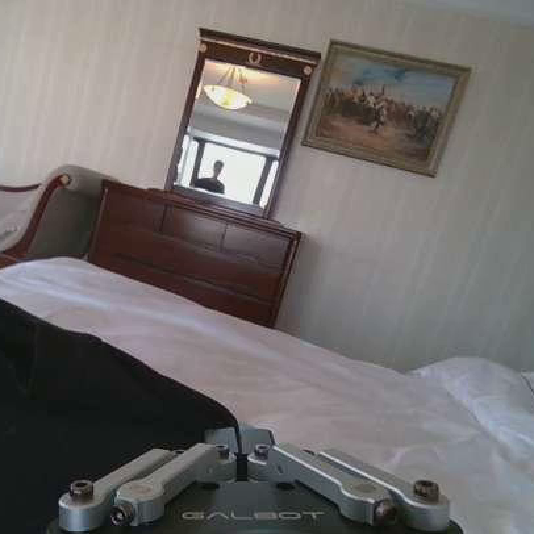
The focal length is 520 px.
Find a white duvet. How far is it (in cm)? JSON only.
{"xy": [474, 426], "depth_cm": 89.9}
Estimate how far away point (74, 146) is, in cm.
341.9
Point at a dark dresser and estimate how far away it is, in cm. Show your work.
Position in the image: (220, 257)
Edge pixels: (98, 223), (287, 278)
Apparent size = sqrt((287 - 98)**2 + (278 - 223)**2) = 197 px
Physical size ~ 112.2 cm
Depth = focal length * physical size / apparent size = 520 * 112.2 / 197 = 296.2 cm
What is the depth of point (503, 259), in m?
2.948
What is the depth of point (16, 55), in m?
3.406
